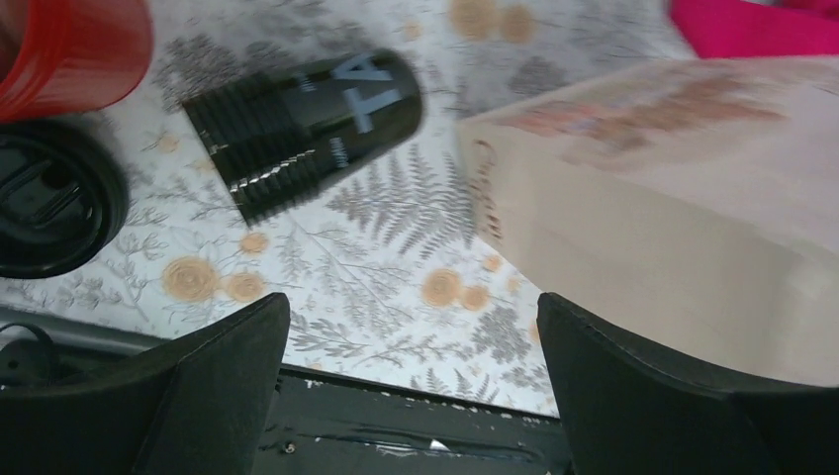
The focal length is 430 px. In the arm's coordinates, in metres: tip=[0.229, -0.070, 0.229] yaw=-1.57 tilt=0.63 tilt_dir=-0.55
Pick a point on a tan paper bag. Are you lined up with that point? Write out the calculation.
Tan paper bag: pixel (654, 175)
Spot straight below the gripper: (321, 179)
Error right in the picture: about 0.121 m
Error up in the picture: about 0.033 m
Picture right, in the arm's axes = (cos(yaw), sin(yaw)) = (cos(-1.57), sin(-1.57)) = (0.001, -1.000)
Picture up, in the arm's axes = (-sin(yaw), cos(yaw)) = (1.000, 0.001)
Move = error right * picture right + error up * picture up = 0.121 * (0.001, -1.000) + 0.033 * (1.000, 0.001) = (0.033, -0.121) m
New position = tip + move = (0.229, -0.070) + (0.033, -0.121) = (0.262, -0.191) m
Length of the move = sqrt(0.033^2 + (-0.121)^2) = 0.125 m
Lined up (within 0.02 m)? 0.125 >= 0.02, so no
